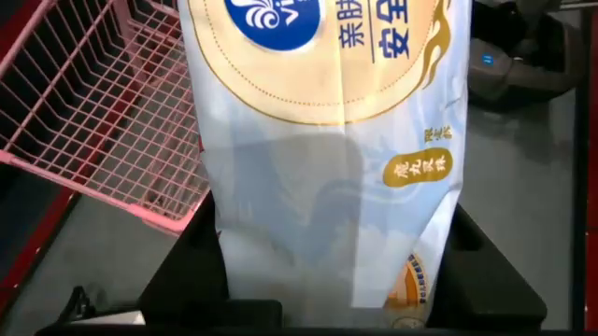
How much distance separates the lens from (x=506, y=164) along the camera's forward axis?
1.320m

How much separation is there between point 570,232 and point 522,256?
23.5cm

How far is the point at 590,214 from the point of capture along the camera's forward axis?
1.188 metres

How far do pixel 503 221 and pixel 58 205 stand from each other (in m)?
1.624

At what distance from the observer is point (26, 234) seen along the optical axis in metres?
0.926

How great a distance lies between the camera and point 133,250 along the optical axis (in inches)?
41.88

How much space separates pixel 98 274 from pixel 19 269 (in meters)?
0.204

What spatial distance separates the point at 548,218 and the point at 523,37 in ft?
2.542

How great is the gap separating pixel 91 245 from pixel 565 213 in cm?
181.8

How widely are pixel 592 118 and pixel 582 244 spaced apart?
21.67 inches

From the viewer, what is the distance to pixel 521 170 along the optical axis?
1311 mm

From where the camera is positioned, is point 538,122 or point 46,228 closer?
point 46,228

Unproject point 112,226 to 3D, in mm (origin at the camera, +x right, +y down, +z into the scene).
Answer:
(-627, 192, 1068)

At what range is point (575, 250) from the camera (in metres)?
1.201

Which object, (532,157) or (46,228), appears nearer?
(46,228)

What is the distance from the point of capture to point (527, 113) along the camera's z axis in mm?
1392

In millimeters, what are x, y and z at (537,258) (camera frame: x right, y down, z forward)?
(964, 343, 1203)

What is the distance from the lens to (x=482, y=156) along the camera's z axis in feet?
4.378

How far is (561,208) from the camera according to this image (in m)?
1.259

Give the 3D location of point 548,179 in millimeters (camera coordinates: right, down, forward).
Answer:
(1086, 36, 1297)
